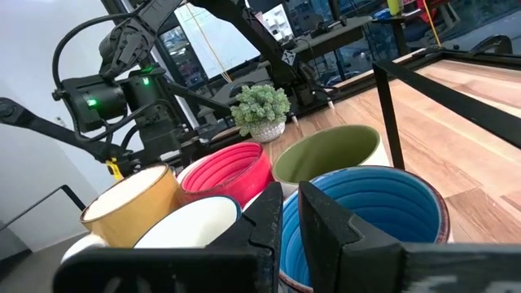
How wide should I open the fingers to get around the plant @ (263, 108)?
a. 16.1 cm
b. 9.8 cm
b. 9.8 cm
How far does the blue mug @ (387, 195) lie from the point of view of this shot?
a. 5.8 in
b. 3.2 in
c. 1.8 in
a. 5.8 in
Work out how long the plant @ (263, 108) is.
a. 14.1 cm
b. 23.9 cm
a. 14.1 cm
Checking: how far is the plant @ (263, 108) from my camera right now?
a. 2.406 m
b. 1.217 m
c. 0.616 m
c. 0.616 m
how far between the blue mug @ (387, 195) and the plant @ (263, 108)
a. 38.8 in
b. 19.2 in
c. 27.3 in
b. 19.2 in
